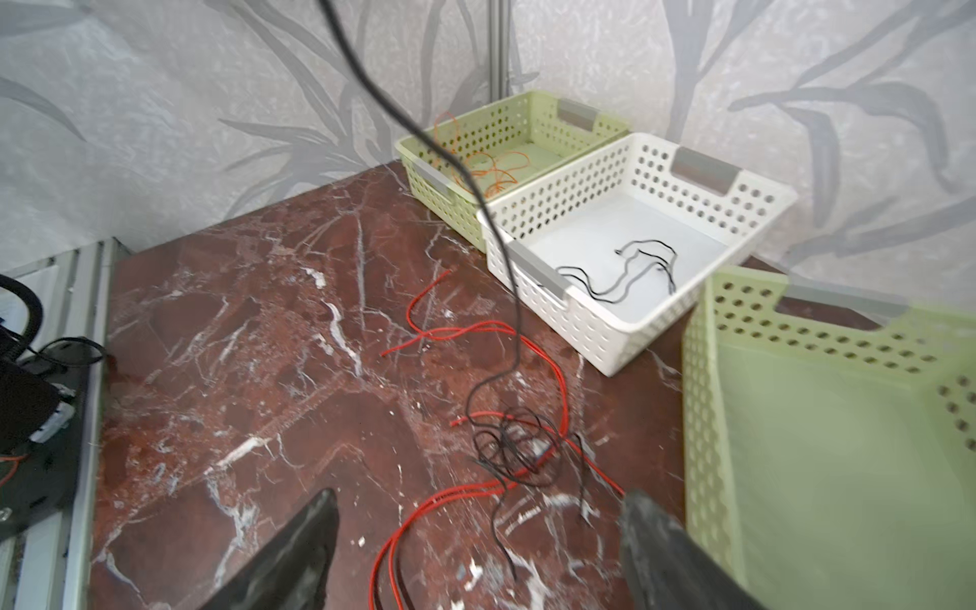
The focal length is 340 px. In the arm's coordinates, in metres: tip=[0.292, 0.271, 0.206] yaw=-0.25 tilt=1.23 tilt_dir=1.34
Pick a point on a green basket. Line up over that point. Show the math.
Green basket: pixel (831, 416)
Spot straight below the gripper: (487, 597)
Gap right in the picture ≈ 0.304 m
Gap up in the picture ≈ 0.110 m
Picture right, in the arm's axes = (cos(yaw), sin(yaw)) = (cos(-0.25), sin(-0.25)) = (0.969, -0.247)
Picture up, in the arm's axes = (-sin(yaw), cos(yaw)) = (0.247, 0.969)
Move = gap right × picture right + gap up × picture up = 0.304 × (0.969, -0.247) + 0.110 × (0.247, 0.969) = (0.322, 0.032) m
New position = tip + move = (0.292, 0.271) + (0.322, 0.032) = (0.614, 0.303) m
Distance to move = √(0.322² + 0.032²) = 0.324 m
Lined up to begin with (within 0.02 m)? 0.324 ≥ 0.02, so no
